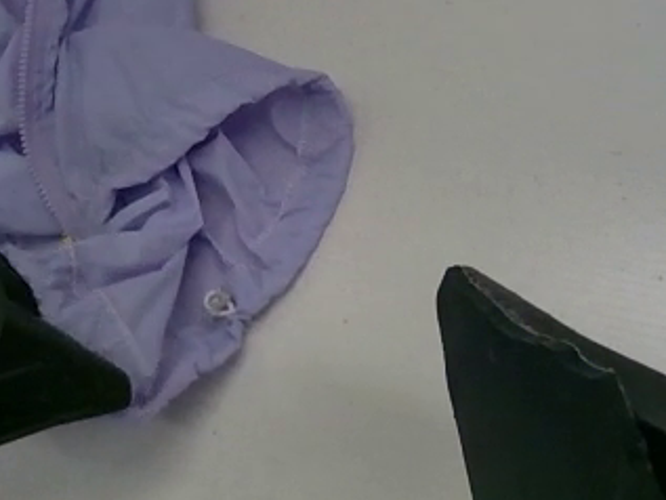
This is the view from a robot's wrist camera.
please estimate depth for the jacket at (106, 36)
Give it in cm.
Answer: 42.2 centimeters
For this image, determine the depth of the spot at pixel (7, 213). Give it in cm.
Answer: 39.5 centimeters
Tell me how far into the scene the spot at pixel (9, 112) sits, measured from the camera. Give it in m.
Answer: 0.413 meters
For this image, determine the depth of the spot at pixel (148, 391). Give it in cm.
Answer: 33.2 centimeters
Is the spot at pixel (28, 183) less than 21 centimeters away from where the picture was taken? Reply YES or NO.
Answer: NO
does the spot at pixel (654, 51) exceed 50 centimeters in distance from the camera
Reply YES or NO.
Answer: NO
